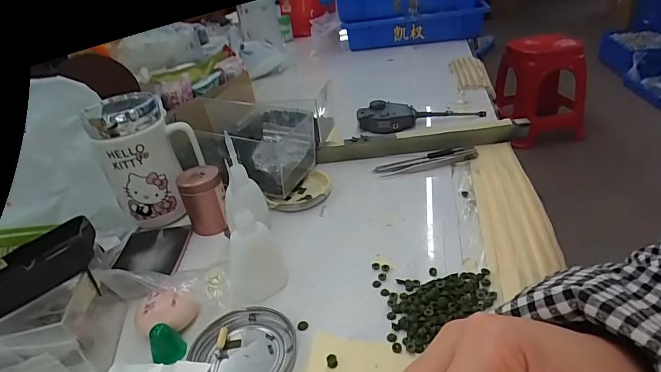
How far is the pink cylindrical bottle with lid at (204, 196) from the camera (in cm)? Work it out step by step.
Opposite edges: (194, 167), (217, 234)
True size ≈ 7.7 cm
Size in pixels = sqrt((217 - 194)^2 + (234 - 167)^2) = 71 px
Focal length ≈ 400 px
Distance = focal length * true size / size in pixels = 400 * 7.7 / 71 = 43.4 cm
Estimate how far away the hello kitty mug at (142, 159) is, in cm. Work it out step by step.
Opposite edges: (118, 95), (176, 221)
True size ≈ 15.5 cm
Size in pixels = sqrt((176 - 118)^2 + (221 - 95)^2) = 139 px
Distance = focal length * true size / size in pixels = 400 * 15.5 / 139 = 44.6 cm
